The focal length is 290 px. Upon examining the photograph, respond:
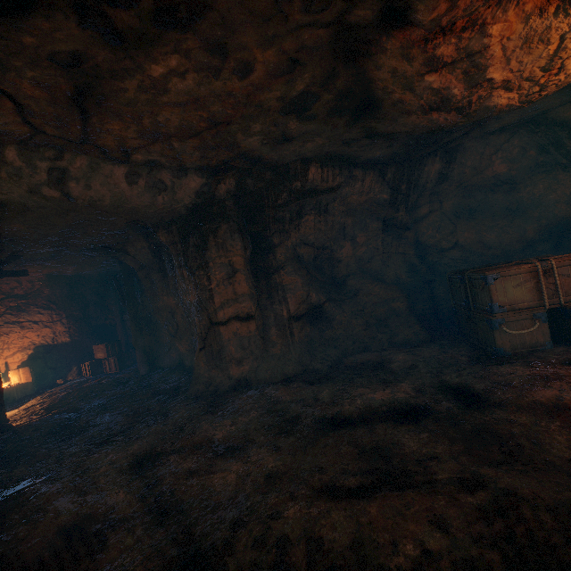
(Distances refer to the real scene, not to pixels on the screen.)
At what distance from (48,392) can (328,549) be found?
11.9 meters

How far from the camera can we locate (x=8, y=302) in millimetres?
11406

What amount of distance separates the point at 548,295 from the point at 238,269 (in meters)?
6.38

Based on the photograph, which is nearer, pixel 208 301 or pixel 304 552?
pixel 304 552

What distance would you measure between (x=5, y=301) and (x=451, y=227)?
16.8 metres

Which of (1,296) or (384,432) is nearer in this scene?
(384,432)

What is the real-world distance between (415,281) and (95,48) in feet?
31.9

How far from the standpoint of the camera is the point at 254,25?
3197 mm

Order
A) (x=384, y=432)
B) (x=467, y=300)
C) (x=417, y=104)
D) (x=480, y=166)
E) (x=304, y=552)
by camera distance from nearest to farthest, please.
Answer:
1. (x=304, y=552)
2. (x=384, y=432)
3. (x=417, y=104)
4. (x=467, y=300)
5. (x=480, y=166)

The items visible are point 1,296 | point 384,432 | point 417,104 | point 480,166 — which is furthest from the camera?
point 1,296

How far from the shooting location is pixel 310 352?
7738 millimetres

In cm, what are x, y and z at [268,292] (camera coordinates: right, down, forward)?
(-46, 19, 795)

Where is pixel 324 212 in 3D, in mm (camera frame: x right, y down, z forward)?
(1146, -2147, 8430)

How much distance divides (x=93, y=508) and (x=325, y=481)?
109 inches

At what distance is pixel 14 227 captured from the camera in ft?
19.6

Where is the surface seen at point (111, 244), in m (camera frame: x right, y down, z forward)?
(-5.01, -1.19, 8.20)

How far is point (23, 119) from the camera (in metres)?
4.07

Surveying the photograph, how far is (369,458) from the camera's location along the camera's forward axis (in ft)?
10.9

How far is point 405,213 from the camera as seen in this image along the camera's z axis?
8891 millimetres

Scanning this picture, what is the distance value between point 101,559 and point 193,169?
638 cm

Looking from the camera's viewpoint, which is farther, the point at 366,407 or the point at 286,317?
the point at 286,317

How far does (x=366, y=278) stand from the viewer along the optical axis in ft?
30.7

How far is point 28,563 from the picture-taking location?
2.71m
